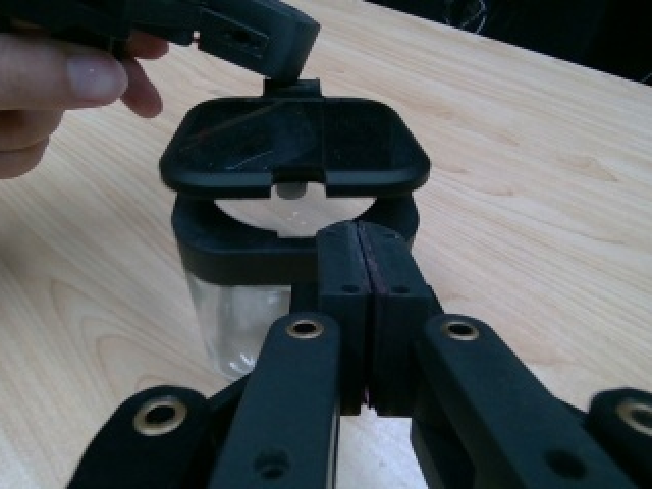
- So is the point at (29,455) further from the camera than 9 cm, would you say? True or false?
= True
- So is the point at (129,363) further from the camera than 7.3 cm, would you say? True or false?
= True
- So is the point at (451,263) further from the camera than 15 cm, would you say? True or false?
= True
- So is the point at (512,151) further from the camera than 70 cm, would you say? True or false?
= False
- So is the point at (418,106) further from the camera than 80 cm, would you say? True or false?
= False
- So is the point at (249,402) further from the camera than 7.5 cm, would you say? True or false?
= False
